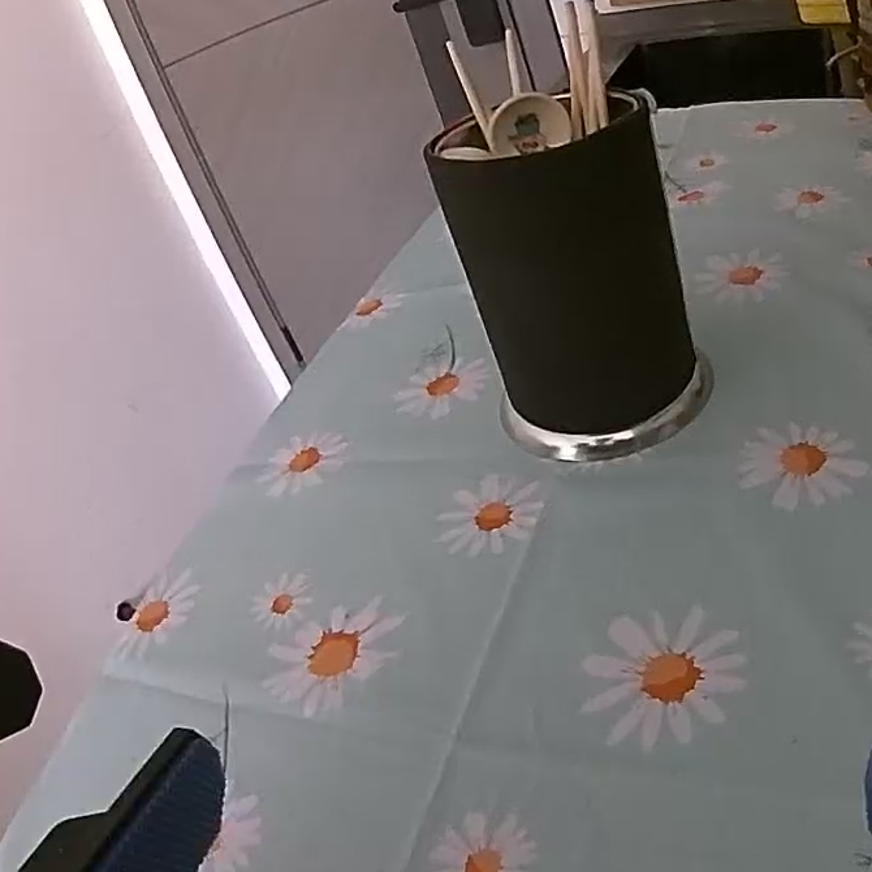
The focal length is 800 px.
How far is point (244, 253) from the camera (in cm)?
174.7
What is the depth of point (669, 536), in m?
0.362
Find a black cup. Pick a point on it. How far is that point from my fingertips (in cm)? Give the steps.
Where the fingertips would meet: pixel (546, 737), depth ≈ 12.9 cm
Black cup: pixel (565, 250), depth ≈ 33.9 cm
Ahead = object depth - fingertip depth = 33.9 - 12.9 = 21.0 cm
Right of the fingertips ≈ 1.0 cm
Down from the fingertips ≈ -15.4 cm
Total distance = √(ahead² + right² + down²) = √(21.0² + 1.0² + (-15.4)²) = 26.1 cm
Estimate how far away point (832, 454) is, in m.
0.370
